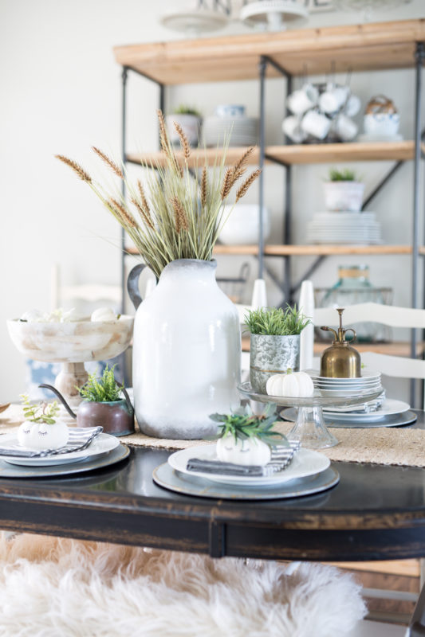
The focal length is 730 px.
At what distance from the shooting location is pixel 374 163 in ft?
10.0

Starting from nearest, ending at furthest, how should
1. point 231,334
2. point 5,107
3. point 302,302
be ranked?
point 231,334, point 302,302, point 5,107

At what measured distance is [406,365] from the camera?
1.85 m

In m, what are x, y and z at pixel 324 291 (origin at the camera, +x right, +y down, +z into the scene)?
(0.46, -0.11, 3.03)

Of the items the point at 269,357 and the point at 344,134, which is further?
the point at 344,134

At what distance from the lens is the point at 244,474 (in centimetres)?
91

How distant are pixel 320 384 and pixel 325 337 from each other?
1.70 meters

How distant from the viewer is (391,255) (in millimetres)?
3029

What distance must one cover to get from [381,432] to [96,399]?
50cm

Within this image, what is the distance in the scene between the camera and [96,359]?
56.1 inches

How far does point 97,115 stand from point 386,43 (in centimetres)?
140

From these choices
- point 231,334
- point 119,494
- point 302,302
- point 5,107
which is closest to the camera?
point 119,494

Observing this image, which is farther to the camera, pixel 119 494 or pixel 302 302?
pixel 302 302

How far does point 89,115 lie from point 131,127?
241 mm

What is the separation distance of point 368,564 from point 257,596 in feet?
3.42

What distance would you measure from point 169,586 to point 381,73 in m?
2.54

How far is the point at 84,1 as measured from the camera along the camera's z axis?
3426 mm

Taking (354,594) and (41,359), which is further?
(41,359)

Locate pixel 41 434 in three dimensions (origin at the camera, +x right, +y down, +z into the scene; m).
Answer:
(-0.24, 0.16, 1.04)

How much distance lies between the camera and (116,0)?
11.1 ft

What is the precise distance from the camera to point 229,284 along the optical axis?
322 cm

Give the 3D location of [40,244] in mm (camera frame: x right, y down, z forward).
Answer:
(-835, -358, 3557)

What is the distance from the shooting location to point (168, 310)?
1.23 metres
